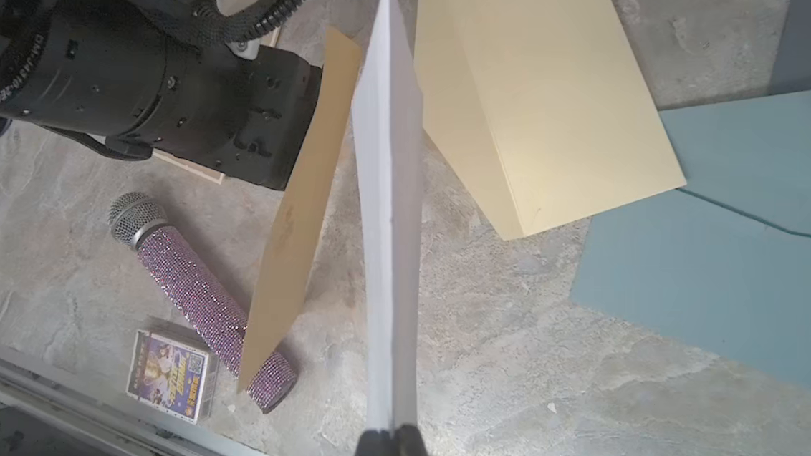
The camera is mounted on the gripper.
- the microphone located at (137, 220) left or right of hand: Left
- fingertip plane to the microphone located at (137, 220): 12.6 in
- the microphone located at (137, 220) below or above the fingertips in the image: Above
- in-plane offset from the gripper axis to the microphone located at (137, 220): Left 9.2 in and down 5.9 in
